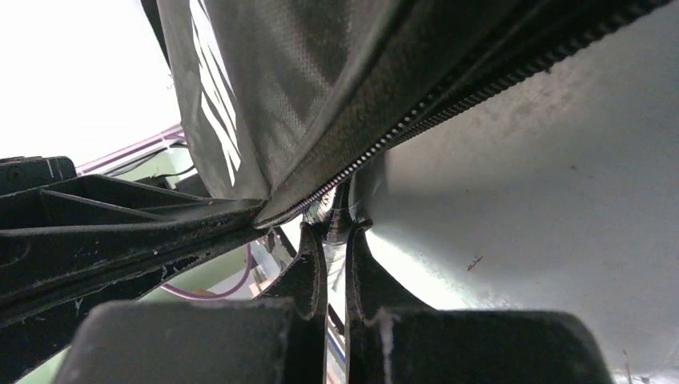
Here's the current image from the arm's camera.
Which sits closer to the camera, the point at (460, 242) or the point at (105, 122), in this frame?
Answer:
point at (460, 242)
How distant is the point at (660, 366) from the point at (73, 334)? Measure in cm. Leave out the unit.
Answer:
14.6
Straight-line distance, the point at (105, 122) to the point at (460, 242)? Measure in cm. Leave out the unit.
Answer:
74.0
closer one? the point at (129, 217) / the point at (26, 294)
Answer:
point at (26, 294)
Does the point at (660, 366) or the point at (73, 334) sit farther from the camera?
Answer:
point at (73, 334)
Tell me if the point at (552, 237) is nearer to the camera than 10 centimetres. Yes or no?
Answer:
Yes
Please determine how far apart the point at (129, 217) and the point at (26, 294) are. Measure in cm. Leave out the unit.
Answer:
3.9
